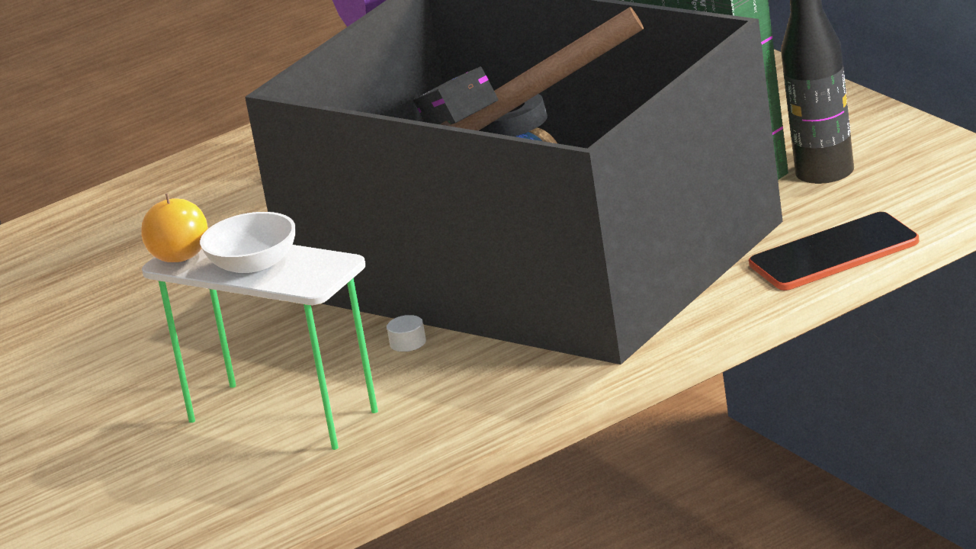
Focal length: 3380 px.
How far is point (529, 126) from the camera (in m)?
3.302
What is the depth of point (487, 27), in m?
3.443
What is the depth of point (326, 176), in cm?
324.8
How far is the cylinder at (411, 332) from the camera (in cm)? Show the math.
Actual size ~ 3.5 cm
Edges: (388, 336), (424, 330)
Size in pixels = sqrt((424 - 388)**2 + (336 - 330)**2) = 36 px
Depth = focal length * actual size / size in pixels = 3380 * 3.5 / 36 = 328.6 cm
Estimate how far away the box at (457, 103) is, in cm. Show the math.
Actual size ~ 3.8 cm
Edges: (446, 82), (465, 117)
Size in pixels = sqrt((465 - 446)**2 + (117 - 82)**2) = 40 px
Depth = focal length * actual size / size in pixels = 3380 * 3.8 / 40 = 321.1 cm
